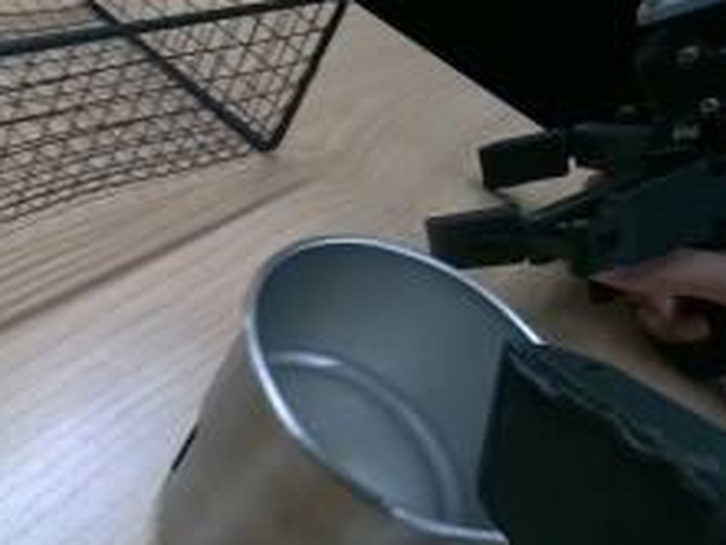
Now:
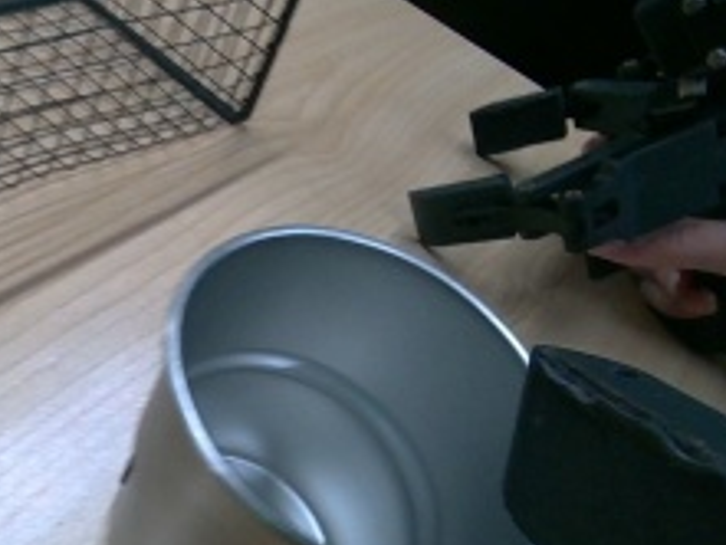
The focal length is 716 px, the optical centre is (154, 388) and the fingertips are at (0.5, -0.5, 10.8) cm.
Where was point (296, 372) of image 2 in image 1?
[338, 371]
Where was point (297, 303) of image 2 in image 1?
[343, 307]
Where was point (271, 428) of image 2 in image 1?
[311, 421]
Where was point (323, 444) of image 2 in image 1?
[359, 438]
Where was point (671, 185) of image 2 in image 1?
[667, 218]
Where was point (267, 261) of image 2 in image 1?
[321, 266]
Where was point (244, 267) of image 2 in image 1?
[300, 271]
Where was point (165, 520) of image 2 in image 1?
[232, 487]
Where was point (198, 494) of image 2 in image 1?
[271, 456]
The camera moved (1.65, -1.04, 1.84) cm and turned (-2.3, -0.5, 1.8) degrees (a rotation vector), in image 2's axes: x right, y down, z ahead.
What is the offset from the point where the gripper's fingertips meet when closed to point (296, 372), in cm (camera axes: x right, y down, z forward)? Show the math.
Match in image 1: (338, 371)
Lens distortion: small
Without the rotation = (338, 371) rotated by (2.3, 0.5, -1.8) degrees = (344, 336)
Parallax in x = 344 − 296 = 48 px
Pixels from centre = 344 − 154 = 190 px
Depth = (focal length × move right − pixels from centre × move ahead) ÷ parallax = (716 × 1.65 − 190 × 1.84) ÷ 48 = (1181.4 − 349.6) ÷ 48 = 831.8 ÷ 48 = 17.3 cm
Right of the camera = (x − centre x) × depth ÷ focal length = (296 − 154) × 17.3 ÷ 716 = 3.4 cm
Down from the camera = (y − centre y) × depth ÷ focal length = (372 − 388) × 17.3 ÷ 716 = -0.4 cm
Offset = (right, down, depth) − fingertips = (3.4, -0.4, 17.3) − (0.5, -0.5, 10.8) = (2.9, 0.1, 6.5) cm
Would closing now pinch that exact spot? no
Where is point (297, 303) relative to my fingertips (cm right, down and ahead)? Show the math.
Match in image 1: (343, 307)
Lens distortion: small
Without the rotation = (343, 307) rotated by (2.3, 0.5, -1.8) degrees = (348, 271)
Parallax in x = 348 − 297 = 51 px
Pixels from centre = 348 − 154 = 194 px
Depth = (focal length × move right − pixels from centre × move ahead) ÷ parallax = (716 × 1.65 − 194 × 1.84) ÷ 51 = (1181.4 − 356.96) ÷ 51 = 824.44 ÷ 51 = 16.2 cm
Right of the camera = (x − centre x) × depth ÷ focal length = (297 − 154) × 16.2 ÷ 716 = 3.2 cm
Down from the camera = (y − centre y) × depth ÷ focal length = (303 − 388) × 16.2 ÷ 716 = -1.9 cm
Offset = (right, down, depth) − fingertips = (3.2, -1.9, 16.2) − (0.5, -0.5, 10.8) = (2.7, -1.4, 5.4) cm
Would closing now pinch that exact spot? no
